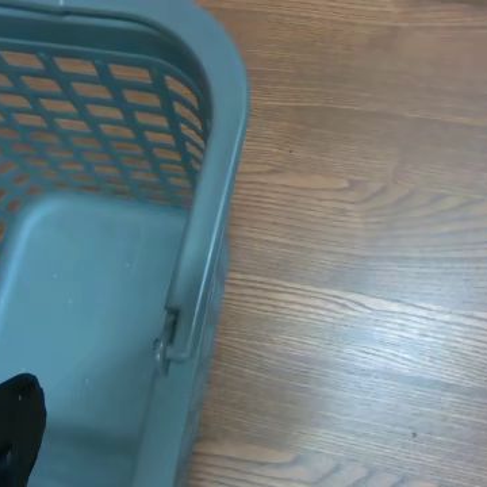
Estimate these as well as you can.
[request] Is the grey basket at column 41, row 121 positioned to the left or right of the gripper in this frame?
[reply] Pretty sure it's left.
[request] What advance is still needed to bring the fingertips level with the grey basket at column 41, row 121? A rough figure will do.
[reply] Something like 11 in.
